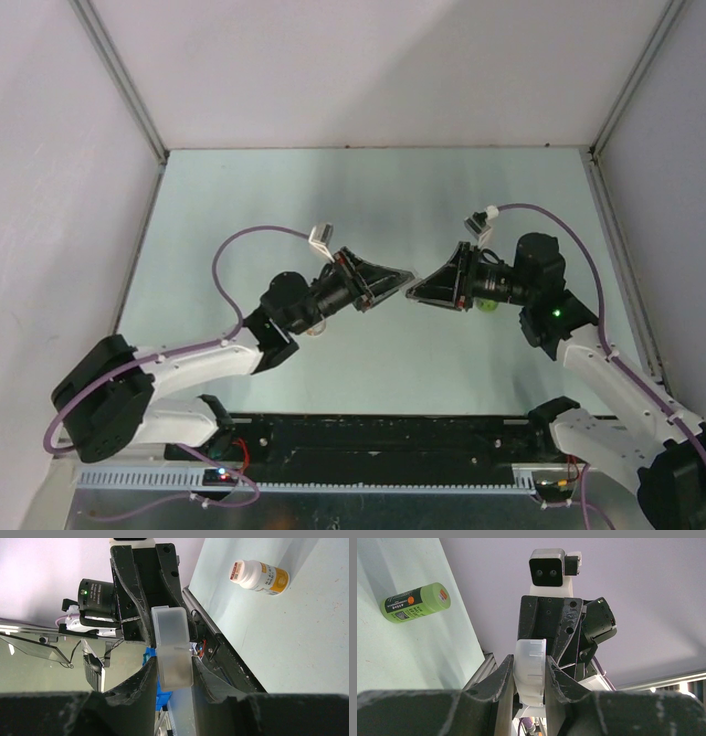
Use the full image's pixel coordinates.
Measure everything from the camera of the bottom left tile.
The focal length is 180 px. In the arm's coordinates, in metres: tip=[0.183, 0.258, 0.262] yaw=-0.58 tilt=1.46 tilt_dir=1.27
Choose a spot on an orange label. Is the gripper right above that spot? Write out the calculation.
Orange label: at (280, 580)
Spot straight below the gripper: (347, 676)
Error right in the picture ≈ -0.032 m
Error up in the picture ≈ 0.175 m
Picture right, in the arm's axes = (cos(yaw), sin(yaw)) = (cos(-0.58), sin(-0.58)) = (0.836, -0.548)
Picture up, in the arm's axes = (-sin(yaw), cos(yaw)) = (0.548, 0.836)
Move = error right × picture right + error up × picture up = -0.032 × (0.836, -0.548) + 0.175 × (0.548, 0.836) = (0.069, 0.164) m
New position = tip + move = (0.183, 0.258) + (0.069, 0.164) = (0.252, 0.422) m
Distance to move = √(0.069² + 0.164²) = 0.178 m
Lined up (within 0.02 m)? 0.178 ≥ 0.02, so no
